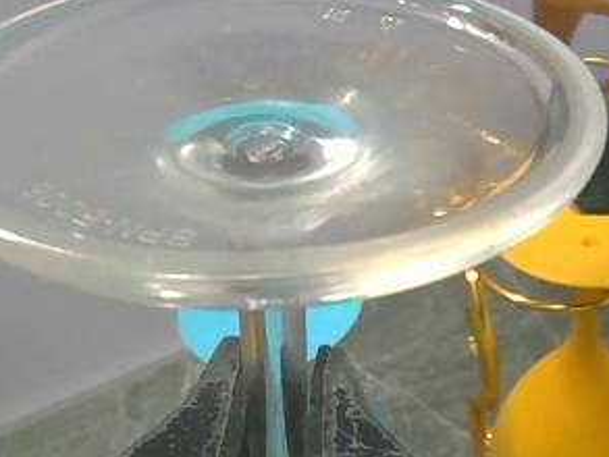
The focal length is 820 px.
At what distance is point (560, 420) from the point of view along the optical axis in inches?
12.88

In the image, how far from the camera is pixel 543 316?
78.7 centimetres

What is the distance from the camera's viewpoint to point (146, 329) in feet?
2.724

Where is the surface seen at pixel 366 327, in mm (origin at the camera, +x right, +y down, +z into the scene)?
(64, 100, 820)

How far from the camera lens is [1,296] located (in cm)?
74.7

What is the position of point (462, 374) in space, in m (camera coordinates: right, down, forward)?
(0.145, 0.135, 0.737)

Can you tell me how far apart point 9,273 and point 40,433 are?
157mm

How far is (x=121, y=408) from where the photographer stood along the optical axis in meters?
0.781

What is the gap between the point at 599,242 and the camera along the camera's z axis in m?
0.298

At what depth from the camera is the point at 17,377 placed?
31.13 inches

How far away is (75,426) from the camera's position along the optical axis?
2.523 ft
